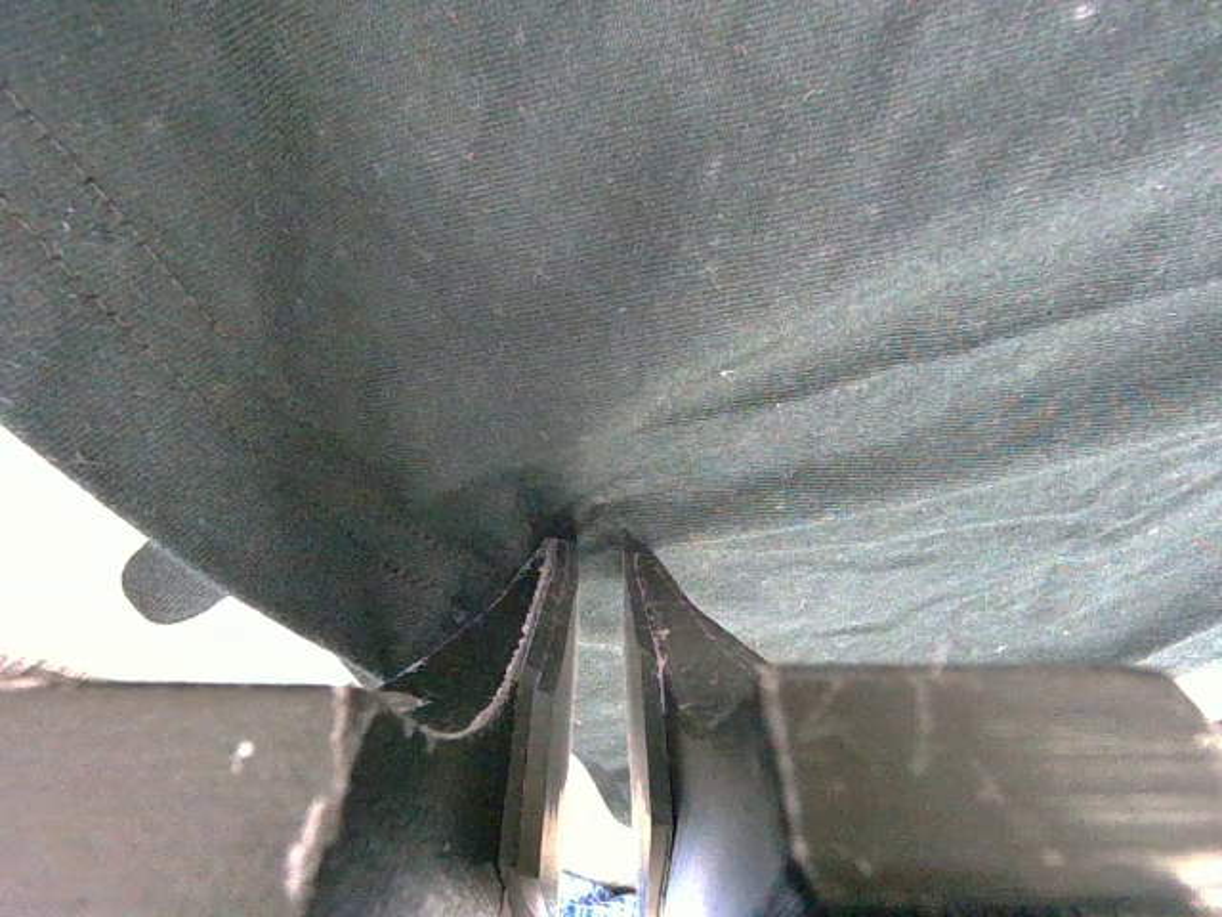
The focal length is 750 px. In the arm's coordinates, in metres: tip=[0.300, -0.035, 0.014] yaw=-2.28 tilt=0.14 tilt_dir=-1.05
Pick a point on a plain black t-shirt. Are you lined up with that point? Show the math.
Plain black t-shirt: at (764, 287)
Where the gripper would land: (595, 545)
Error right in the picture ~ 0.025 m
Error up in the picture ~ 0.058 m
Picture right, in the arm's axes = (cos(yaw), sin(yaw)) = (cos(-2.28), sin(-2.28)) = (-0.651, -0.759)
Picture up, in the arm's axes = (-sin(yaw), cos(yaw)) = (0.759, -0.651)
Move = error right * picture right + error up * picture up = 0.025 * (-0.651, -0.759) + 0.058 * (0.759, -0.651) = (0.028, -0.057) m
New position = tip + move = (0.300, -0.035) + (0.028, -0.057) = (0.328, -0.092) m
Length of the move = sqrt(0.028**2 + (-0.057)**2) = 0.064 m
Lined up (within 0.02 m)? 0.064 >= 0.02, so no
